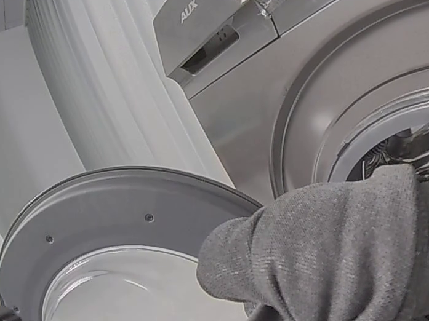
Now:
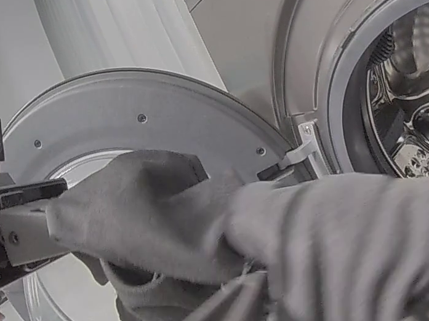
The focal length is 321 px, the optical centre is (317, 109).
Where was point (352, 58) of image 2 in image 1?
[348, 165]
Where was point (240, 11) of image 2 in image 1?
[238, 111]
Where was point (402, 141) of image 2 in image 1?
hidden
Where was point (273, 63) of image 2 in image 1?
[272, 160]
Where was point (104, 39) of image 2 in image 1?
[102, 91]
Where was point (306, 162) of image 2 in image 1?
hidden
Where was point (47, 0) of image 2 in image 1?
[45, 48]
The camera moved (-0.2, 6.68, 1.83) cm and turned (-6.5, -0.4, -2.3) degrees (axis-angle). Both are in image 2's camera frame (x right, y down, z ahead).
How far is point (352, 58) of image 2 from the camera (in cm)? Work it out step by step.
In image 1: (348, 165)
Lens distortion: small
Without the rotation = (348, 165) rotated by (6.5, 0.4, 2.3) degrees = (348, 129)
Parallax in y = 129 - 58 = 71 px
Pixels from centre = 129 - 109 = 20 px
Depth = (focal length * move down - pixels from centre * move ahead) / parallax = (321 * 6.68 - 20 * 1.83) / 71 = (2144.28 - 36.6) / 71 = 2107.68 / 71 = 29.7 cm
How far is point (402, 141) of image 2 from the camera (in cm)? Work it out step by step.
In image 1: hidden, so can't triangulate
Depth ≈ 62.0 cm
